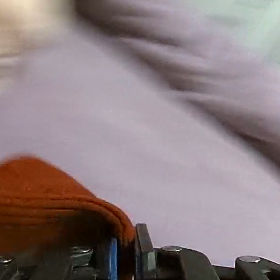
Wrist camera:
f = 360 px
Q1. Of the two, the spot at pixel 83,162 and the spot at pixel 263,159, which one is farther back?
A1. The spot at pixel 263,159

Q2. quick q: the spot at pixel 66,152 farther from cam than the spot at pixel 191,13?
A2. No

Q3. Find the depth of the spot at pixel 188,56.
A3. 82.5 cm

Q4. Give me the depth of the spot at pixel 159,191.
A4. 46.1 cm

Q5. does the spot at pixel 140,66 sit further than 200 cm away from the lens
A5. No

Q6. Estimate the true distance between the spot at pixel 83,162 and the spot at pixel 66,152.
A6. 2.4 cm

